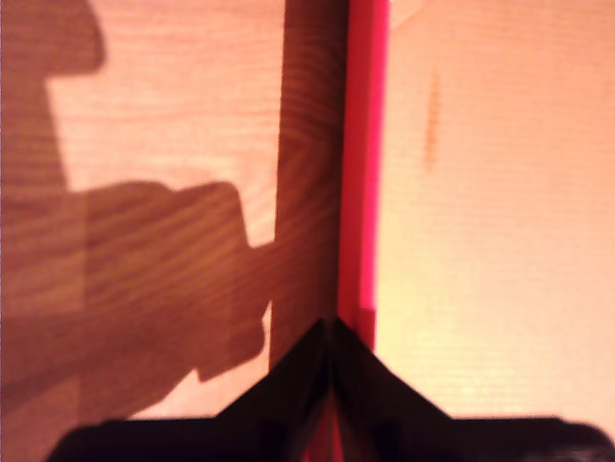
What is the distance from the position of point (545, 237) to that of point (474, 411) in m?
0.094

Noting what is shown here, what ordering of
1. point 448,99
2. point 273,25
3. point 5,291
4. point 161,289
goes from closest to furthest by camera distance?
point 5,291
point 161,289
point 273,25
point 448,99

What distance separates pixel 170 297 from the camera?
0.150 meters

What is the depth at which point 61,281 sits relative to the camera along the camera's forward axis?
0.132 metres

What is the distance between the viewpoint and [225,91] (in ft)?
0.520

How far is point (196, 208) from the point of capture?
0.154 meters

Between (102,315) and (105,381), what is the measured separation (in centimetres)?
2.1

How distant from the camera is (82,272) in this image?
13.5 cm

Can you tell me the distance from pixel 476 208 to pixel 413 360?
0.258 feet

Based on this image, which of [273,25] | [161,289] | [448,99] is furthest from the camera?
[448,99]

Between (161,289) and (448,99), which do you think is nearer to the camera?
(161,289)

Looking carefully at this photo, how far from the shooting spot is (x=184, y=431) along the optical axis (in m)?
0.057

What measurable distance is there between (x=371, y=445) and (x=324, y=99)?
5.62 inches

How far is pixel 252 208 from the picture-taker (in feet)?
0.542

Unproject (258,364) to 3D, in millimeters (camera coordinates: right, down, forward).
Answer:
(-23, 48, 168)

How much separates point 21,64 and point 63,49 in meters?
0.013

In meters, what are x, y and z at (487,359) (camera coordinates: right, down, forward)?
(0.083, 0.059, 0.214)

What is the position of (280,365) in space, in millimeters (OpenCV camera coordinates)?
(-9, 29, 101)

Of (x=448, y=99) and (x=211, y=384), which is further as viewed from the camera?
(x=448, y=99)

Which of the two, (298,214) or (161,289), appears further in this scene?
(298,214)

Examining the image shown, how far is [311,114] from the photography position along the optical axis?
7.05 inches

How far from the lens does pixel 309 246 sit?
180mm

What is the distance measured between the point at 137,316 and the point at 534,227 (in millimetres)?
188
